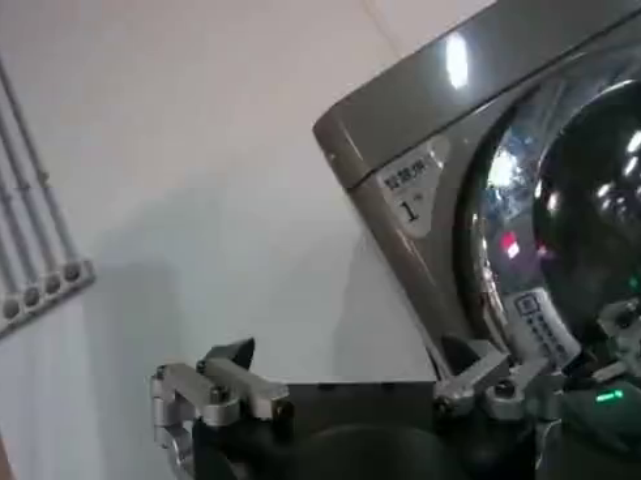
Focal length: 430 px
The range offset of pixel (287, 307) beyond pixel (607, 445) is 0.93 m.
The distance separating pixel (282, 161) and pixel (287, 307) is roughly 0.53 m.
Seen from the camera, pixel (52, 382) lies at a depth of 1.53 m.
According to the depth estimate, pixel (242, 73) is 1.69 m from the camera.
